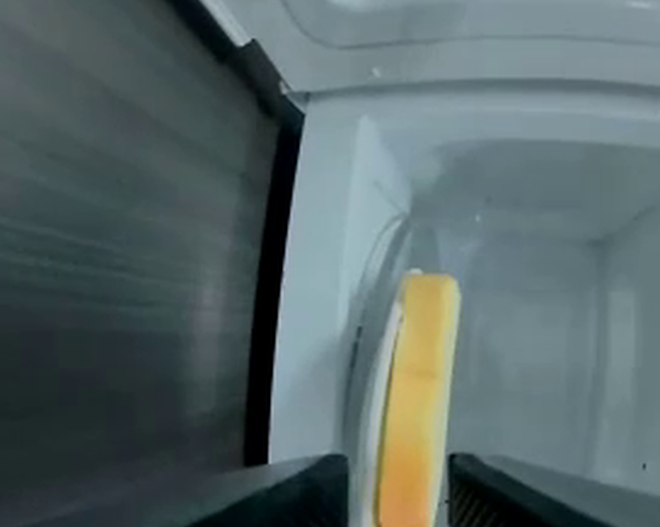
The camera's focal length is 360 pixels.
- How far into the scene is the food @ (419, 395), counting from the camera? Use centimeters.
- approximately 11.7cm
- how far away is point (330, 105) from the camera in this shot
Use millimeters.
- approximately 156mm
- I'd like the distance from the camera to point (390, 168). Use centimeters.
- approximately 19.5cm
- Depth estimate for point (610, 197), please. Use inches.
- approximately 7.8in
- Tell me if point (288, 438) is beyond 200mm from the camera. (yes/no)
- no
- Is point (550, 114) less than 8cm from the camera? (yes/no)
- no
